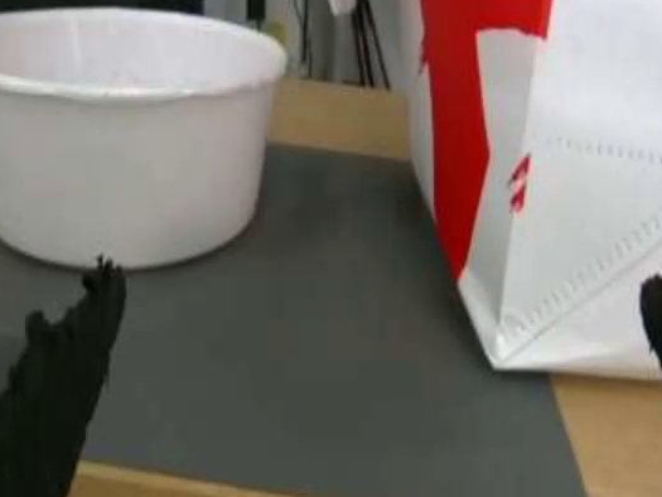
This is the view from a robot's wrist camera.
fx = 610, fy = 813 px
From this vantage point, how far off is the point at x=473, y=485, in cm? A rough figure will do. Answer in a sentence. The point at x=473, y=485 lies at roughly 28 cm from the camera.
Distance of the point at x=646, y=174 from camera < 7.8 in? No.
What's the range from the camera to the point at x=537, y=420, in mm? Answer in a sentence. Relative to the camera, the point at x=537, y=420 sits at a depth of 323 mm.
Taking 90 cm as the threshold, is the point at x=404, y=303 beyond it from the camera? No.
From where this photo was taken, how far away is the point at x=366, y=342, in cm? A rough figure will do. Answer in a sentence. Looking through the camera, the point at x=366, y=342 is about 37 cm away.
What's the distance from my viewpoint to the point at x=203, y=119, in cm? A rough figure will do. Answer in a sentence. From where the picture was taken, the point at x=203, y=119 is about 37 cm away.
